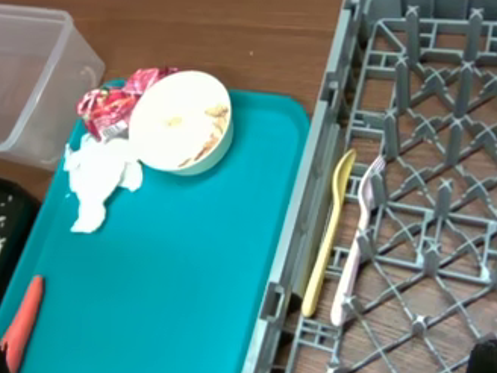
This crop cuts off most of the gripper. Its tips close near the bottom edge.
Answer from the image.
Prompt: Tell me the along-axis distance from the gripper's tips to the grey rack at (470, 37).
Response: Around 38.2 cm

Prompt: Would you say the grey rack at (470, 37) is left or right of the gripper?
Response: Right

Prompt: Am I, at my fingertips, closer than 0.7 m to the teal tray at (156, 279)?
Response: Yep

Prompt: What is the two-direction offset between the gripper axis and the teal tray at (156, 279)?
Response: 8.5 cm to the left / 23.6 cm down

